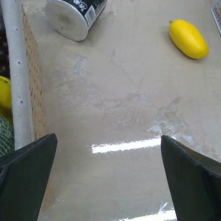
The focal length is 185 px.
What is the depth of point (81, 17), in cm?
36.7
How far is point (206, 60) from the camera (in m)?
0.490
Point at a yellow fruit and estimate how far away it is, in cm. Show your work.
Position in the image: (188, 38)
Edges: (174, 20), (201, 58)
Span in the image = √((201 − 174)² + (58 − 20)²) = 47 px
Real span ≈ 11.6 cm
Distance = focal length × real span / span in the image = 185 × 11.6 / 47 = 45.7 cm
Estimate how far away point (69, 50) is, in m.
0.429
